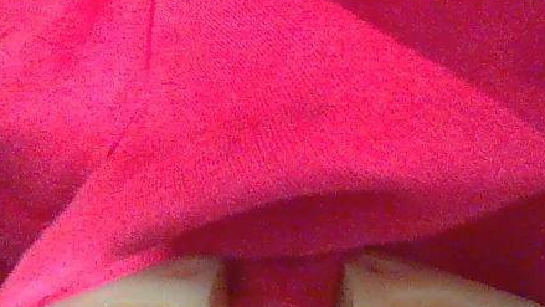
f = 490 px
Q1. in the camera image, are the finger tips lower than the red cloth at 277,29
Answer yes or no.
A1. Yes.

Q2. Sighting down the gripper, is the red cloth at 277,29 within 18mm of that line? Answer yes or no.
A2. No

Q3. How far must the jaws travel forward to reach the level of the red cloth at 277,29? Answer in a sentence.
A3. The remaining forward travel before the fingers are even with the red cloth at 277,29 is 0.8in.

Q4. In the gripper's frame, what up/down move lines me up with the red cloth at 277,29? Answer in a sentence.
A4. In gripper coordinates, the vertical correction needed to align with the red cloth at 277,29 is 1.6in up.

